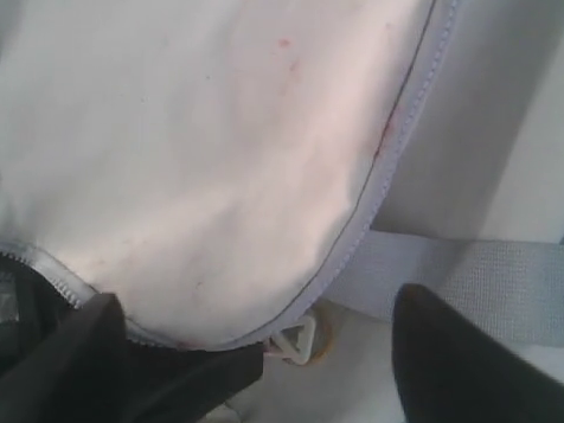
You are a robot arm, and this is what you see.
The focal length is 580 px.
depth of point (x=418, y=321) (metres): 0.11
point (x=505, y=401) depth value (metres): 0.08
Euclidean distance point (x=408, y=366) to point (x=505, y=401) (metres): 0.03
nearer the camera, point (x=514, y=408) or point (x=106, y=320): point (x=514, y=408)
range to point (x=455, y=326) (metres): 0.10
